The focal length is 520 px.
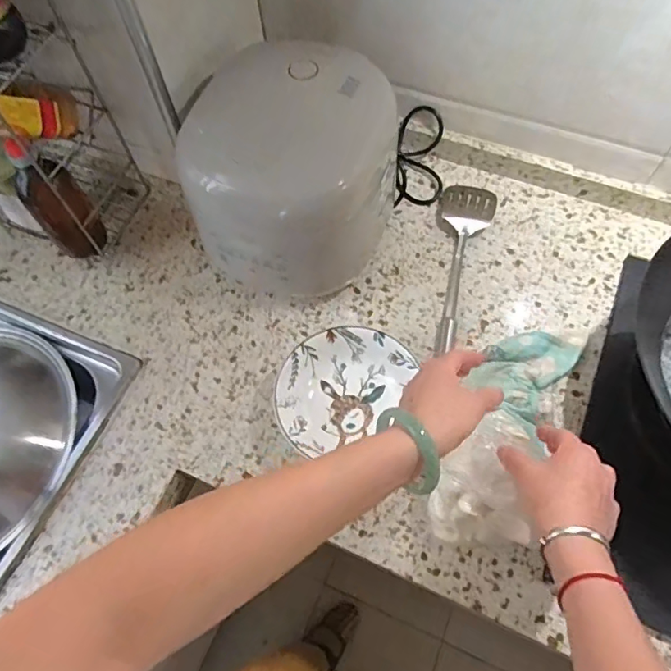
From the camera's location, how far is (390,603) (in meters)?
1.26

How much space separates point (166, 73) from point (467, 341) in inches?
19.22

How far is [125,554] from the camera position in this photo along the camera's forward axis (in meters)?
0.26

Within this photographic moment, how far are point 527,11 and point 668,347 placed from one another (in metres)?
0.42

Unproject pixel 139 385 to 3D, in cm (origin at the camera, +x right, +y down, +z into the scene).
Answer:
(-24.9, 6.3, 65.6)

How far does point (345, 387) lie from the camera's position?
0.64 metres

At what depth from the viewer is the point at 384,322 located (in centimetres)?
68.9

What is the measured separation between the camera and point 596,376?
25.65 inches

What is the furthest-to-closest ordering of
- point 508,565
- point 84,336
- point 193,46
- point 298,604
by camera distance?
point 298,604, point 84,336, point 193,46, point 508,565

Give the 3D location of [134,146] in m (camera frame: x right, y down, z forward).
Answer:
(-0.276, -0.259, 0.708)

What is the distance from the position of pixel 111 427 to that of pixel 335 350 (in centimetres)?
29.2

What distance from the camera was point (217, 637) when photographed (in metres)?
1.14

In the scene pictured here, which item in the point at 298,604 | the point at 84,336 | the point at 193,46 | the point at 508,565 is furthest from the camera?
the point at 298,604

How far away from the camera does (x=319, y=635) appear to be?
1161 mm

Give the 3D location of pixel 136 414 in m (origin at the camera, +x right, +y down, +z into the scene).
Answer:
(-0.247, 0.098, 0.642)

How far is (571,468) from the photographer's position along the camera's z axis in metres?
0.40

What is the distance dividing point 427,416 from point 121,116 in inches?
22.50

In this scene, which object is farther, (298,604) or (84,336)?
(298,604)

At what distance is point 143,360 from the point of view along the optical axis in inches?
26.41

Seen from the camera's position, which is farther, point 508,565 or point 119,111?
point 119,111

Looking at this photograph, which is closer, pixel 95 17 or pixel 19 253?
pixel 95 17

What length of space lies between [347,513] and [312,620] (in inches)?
41.63

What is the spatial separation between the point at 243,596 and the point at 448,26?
68.5 cm
